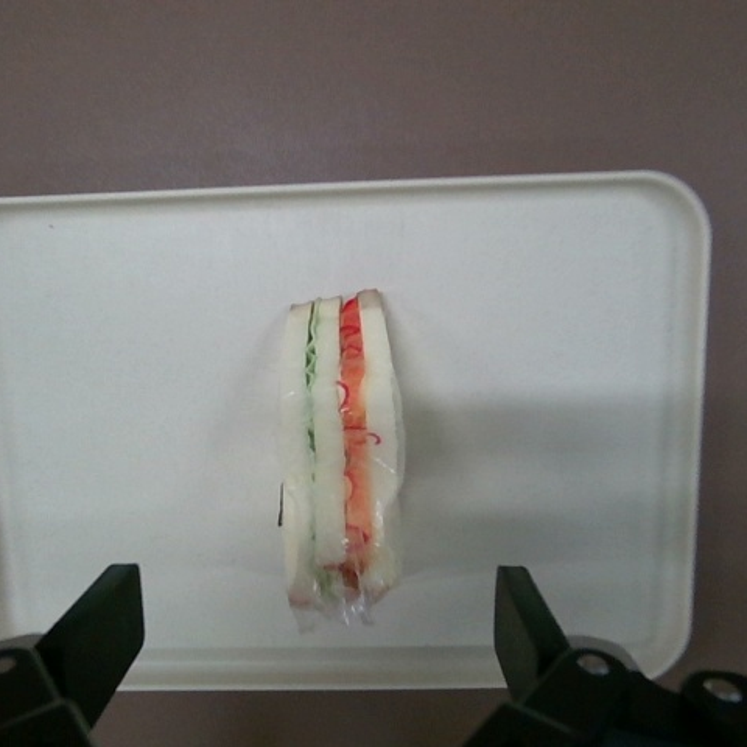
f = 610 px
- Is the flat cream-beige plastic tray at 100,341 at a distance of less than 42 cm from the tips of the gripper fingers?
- yes
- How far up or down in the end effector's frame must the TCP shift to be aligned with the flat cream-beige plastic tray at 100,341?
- up 4.7 cm
